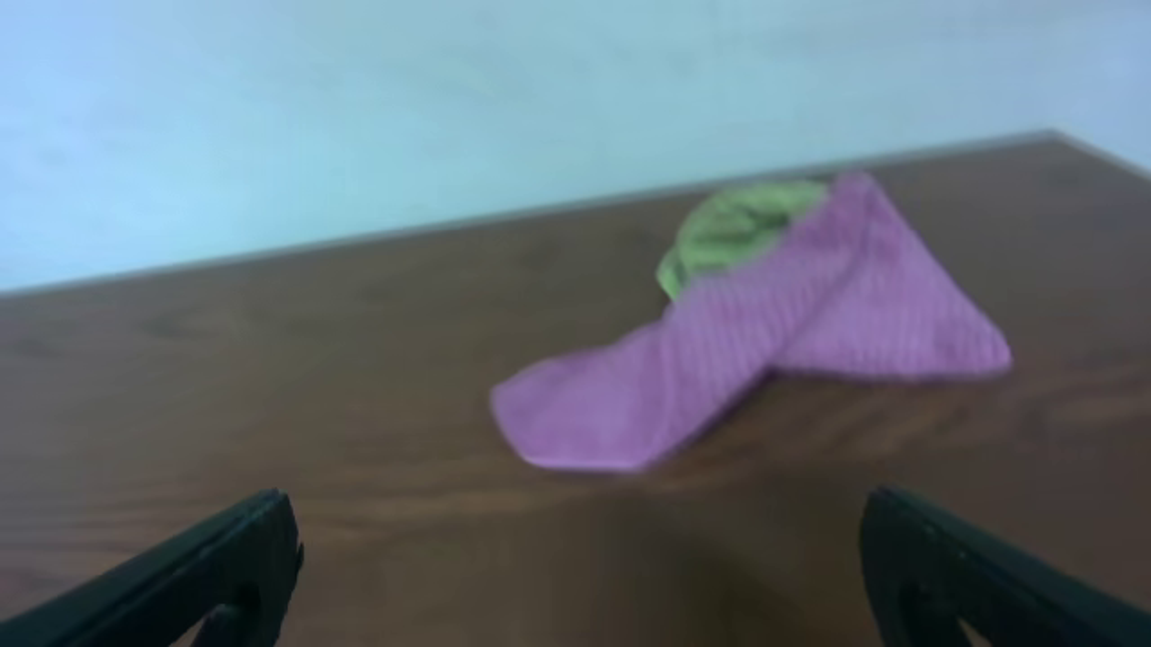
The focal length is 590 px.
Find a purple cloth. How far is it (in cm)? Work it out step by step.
Position in the image: (846, 306)
Opposite edges: (494, 390), (941, 267)
Size in the image = sqrt((941 - 494)^2 + (390 - 267)^2) = 464 px
Actual size ≈ 29.9 cm
Distance from the camera = focal length * actual size / size in the image = 590 * 29.9 / 464 = 38.0 cm
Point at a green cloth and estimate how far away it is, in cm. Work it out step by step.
Position in the image: (738, 223)
Opposite edges: (660, 264), (815, 183)
Size in the image = sqrt((815 - 660)^2 + (264 - 183)^2) = 175 px
Actual size ≈ 11.9 cm
Distance from the camera = focal length * actual size / size in the image = 590 * 11.9 / 175 = 40.1 cm
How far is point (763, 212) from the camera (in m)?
0.39
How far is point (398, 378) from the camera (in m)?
0.41
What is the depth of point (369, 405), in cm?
38.7
